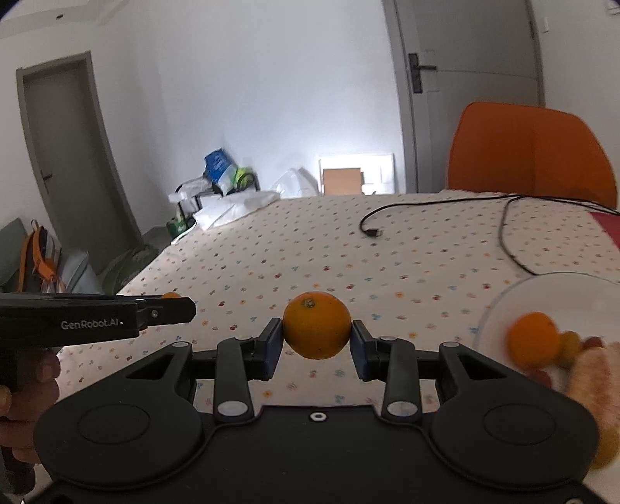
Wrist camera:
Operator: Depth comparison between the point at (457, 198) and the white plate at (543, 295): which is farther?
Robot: The point at (457, 198) is deeper.
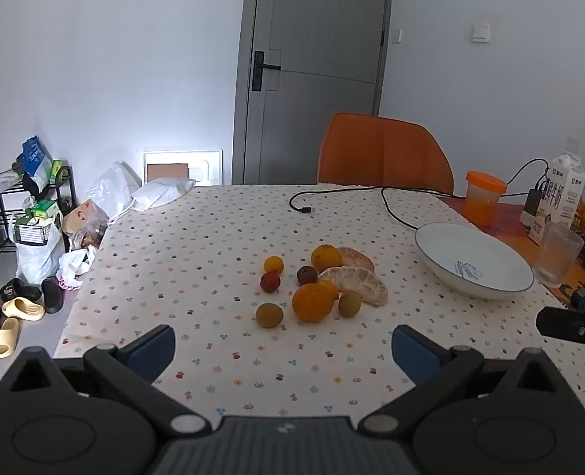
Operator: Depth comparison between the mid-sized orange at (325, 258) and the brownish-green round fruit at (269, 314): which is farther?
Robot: The mid-sized orange is deeper.
